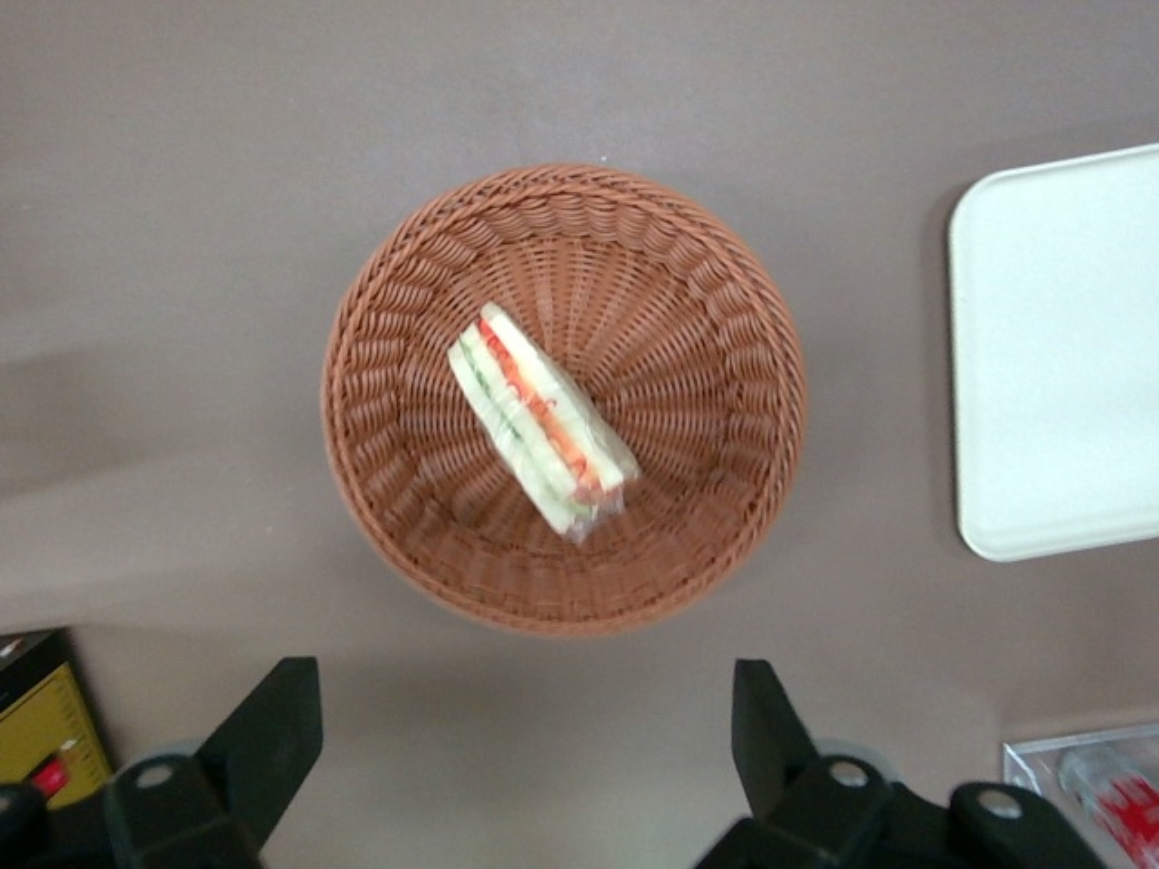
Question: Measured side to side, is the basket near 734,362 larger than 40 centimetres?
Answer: no

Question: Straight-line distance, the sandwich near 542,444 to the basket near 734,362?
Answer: 15 centimetres

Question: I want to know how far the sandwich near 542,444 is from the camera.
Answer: 38 centimetres

